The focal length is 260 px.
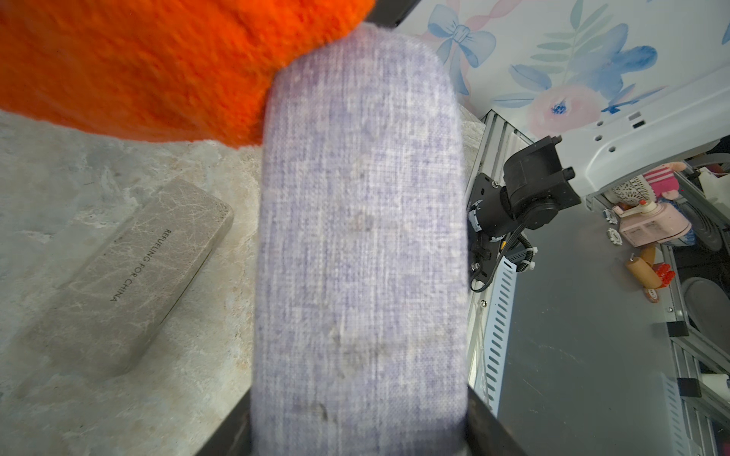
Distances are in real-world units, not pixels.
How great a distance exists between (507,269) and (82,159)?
0.565m

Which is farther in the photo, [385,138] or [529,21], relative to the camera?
[529,21]

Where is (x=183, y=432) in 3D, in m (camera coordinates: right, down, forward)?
(-0.148, 0.157, 0.214)

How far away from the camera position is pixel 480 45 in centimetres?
51.7

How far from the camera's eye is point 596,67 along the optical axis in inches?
18.48

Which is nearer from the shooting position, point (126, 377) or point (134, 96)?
point (134, 96)

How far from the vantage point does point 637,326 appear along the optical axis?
48.9 centimetres

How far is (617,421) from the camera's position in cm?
38.8

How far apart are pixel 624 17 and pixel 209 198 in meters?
0.665

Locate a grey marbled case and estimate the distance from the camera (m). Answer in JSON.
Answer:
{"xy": [126, 284], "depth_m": 0.211}

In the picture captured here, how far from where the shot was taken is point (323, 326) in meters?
0.062

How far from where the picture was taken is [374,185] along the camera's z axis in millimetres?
63

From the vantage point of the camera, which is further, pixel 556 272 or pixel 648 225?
pixel 648 225

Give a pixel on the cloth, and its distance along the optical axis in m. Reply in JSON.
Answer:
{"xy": [138, 67], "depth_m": 0.056}

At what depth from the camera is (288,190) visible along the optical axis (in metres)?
0.064

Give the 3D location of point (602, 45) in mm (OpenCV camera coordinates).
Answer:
(423, -304, 445)

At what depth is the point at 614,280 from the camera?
0.517 metres

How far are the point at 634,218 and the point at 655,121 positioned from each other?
1.630 feet

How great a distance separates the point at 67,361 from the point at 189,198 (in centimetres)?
15.4
